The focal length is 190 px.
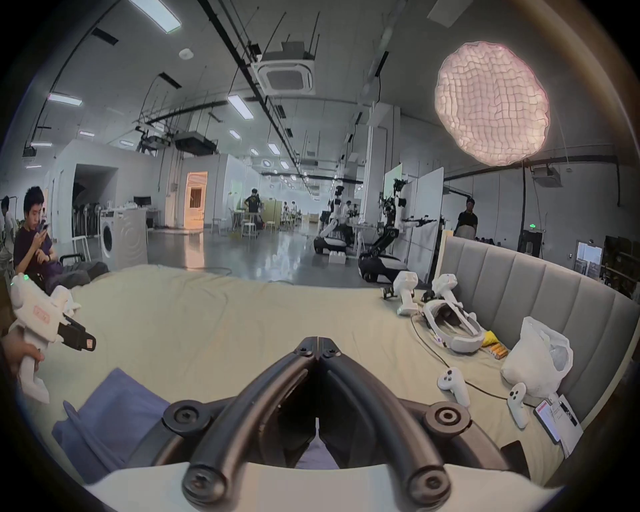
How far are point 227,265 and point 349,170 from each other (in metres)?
5.996

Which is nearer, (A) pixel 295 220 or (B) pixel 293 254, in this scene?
(B) pixel 293 254

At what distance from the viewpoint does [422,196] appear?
2819mm

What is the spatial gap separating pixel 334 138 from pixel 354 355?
803.3 cm

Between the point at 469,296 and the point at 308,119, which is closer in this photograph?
the point at 469,296

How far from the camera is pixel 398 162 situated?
17.541 feet

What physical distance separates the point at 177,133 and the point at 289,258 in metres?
6.514

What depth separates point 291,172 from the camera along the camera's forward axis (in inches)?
279.23

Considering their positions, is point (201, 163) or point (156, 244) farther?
point (201, 163)

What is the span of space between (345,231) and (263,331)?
12.888 feet

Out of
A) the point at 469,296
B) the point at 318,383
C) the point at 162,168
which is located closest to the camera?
the point at 318,383

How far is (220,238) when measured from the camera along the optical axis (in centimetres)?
483.9

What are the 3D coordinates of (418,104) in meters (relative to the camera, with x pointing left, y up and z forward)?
(-3.018, 4.669, 4.060)

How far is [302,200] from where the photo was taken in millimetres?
6972

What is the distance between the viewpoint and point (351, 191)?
270.30 inches

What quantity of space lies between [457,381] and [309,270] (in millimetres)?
2694

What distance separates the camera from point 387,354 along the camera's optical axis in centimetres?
49.0

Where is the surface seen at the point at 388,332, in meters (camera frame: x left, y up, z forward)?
(-0.241, -0.269, 0.611)

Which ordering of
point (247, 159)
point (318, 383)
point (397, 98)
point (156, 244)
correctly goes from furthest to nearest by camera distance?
point (247, 159) → point (397, 98) → point (156, 244) → point (318, 383)

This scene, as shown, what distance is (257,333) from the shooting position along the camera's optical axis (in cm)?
53.5

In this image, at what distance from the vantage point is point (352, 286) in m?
2.427

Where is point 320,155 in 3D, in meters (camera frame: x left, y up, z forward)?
(0.005, 4.251, 7.298)

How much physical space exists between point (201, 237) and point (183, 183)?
3.222 metres
